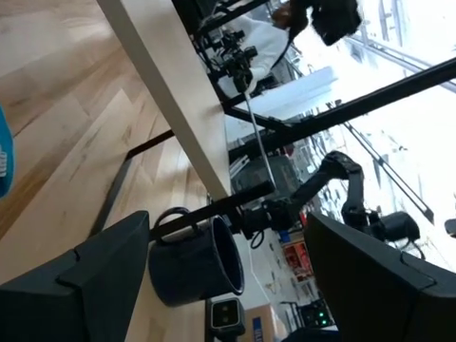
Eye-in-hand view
[INFO] distance, fingertips to the black mug located at (x=193, y=259): 26.6 cm
